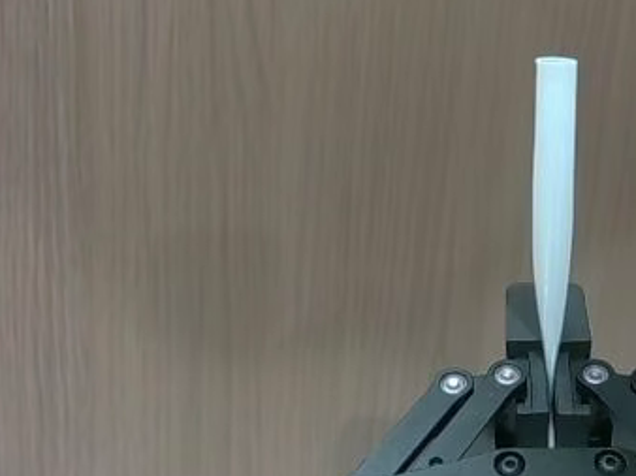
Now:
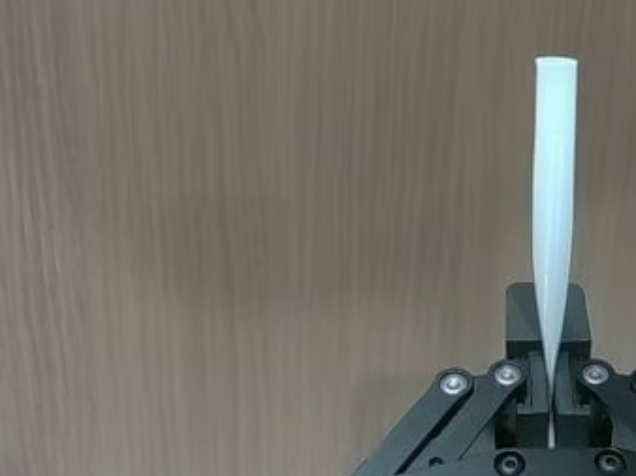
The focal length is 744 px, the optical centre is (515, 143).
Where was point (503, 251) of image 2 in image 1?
[492, 305]
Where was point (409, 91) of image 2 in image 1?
[405, 152]
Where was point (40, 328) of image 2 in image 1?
[46, 376]
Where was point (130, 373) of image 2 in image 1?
[129, 421]
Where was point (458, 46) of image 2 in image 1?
[453, 110]
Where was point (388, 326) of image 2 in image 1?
[378, 377]
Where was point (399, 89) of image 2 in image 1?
[396, 151]
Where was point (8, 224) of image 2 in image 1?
[23, 277]
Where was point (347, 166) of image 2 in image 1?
[344, 224]
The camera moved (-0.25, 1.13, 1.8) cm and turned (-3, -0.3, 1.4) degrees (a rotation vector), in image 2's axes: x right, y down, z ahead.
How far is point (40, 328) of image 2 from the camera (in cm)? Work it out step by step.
Match in image 1: (46, 376)
Lens distortion: too large to triangulate
Depth ~ 26.4 cm
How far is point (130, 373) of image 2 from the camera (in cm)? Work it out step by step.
Match in image 1: (129, 421)
Lens distortion: small
With the camera's turn undone = (129, 421) rotated by (3, 0.3, -1.4) degrees = (147, 386)
Parallax in x = 147 - 130 = 17 px
Pixels from centre = 147 - 515 = -368 px
Depth = (focal length * move right - pixels from centre * move ahead) / parallax = (744 * (-0.25) - (-368) * 1.8) / 17 = (-186 - (-662.4)) / 17 = 476.4 / 17 = 28.0 cm
